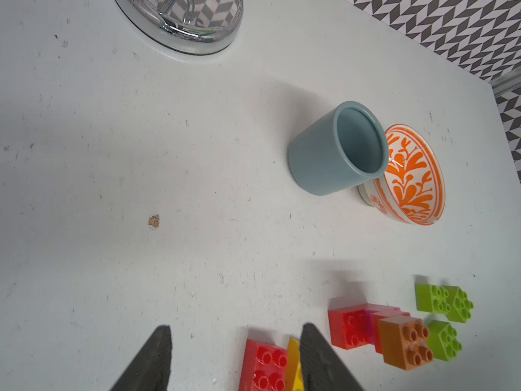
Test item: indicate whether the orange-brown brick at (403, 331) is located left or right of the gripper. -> right
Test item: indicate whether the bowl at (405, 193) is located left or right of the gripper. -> right
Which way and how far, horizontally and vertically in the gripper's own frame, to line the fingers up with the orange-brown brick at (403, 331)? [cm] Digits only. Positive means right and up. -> [14.8, -10.8]
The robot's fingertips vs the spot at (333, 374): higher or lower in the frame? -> higher
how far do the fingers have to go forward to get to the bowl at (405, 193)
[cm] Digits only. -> 24.2
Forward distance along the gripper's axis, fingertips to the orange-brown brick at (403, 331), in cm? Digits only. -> 7.7
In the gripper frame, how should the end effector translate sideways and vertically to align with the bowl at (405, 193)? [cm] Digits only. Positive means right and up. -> [24.3, -7.4]
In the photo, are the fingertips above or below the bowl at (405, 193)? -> below
